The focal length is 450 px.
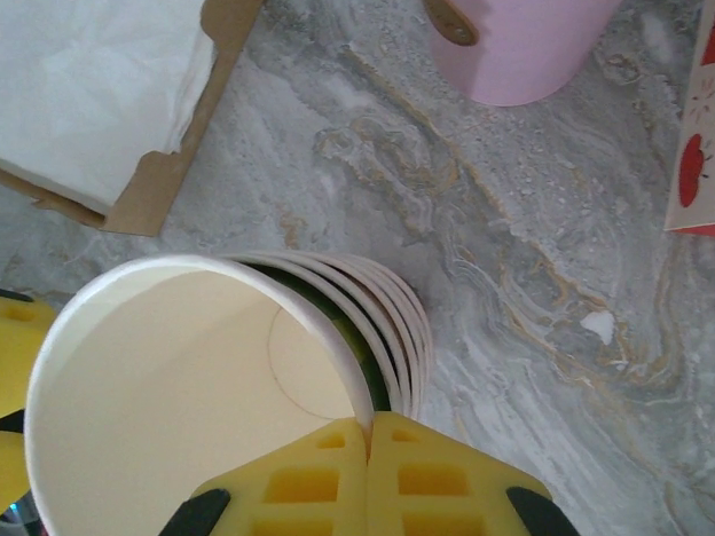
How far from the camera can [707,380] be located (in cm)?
26.8

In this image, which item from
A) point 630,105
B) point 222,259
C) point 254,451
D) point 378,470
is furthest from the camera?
point 630,105

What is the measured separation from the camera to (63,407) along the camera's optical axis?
11.3 centimetres

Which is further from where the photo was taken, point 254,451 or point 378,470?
point 254,451

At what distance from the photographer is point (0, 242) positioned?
1.234 ft

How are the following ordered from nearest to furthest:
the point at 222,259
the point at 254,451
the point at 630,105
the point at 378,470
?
the point at 378,470, the point at 222,259, the point at 254,451, the point at 630,105

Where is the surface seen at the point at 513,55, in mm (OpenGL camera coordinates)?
(77, 104, -217)

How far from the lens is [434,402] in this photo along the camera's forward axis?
11.93 inches

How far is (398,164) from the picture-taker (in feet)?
1.000

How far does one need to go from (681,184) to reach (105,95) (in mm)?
372

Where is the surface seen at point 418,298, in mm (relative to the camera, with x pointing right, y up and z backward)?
(42, -21, -303)

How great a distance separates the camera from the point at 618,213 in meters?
0.277

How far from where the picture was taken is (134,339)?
12.6cm

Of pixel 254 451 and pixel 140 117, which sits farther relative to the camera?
pixel 140 117

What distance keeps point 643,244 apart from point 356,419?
0.860 ft

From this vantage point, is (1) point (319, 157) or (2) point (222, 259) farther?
(1) point (319, 157)

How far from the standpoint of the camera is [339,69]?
0.312 meters

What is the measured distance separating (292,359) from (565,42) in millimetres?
191

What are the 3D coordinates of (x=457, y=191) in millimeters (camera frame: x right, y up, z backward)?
(67, 51, -297)

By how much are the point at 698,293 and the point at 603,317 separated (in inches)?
2.21

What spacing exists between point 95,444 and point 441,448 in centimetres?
9.7

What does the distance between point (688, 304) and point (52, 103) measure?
442mm

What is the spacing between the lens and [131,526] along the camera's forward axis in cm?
12.0
